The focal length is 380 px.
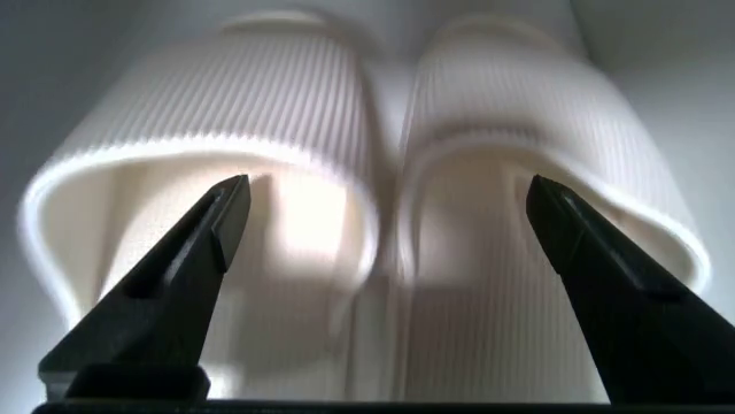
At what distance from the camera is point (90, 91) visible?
0.143 m

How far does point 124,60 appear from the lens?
0.149 m

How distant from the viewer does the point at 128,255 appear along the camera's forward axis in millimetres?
119

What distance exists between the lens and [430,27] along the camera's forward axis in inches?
6.74
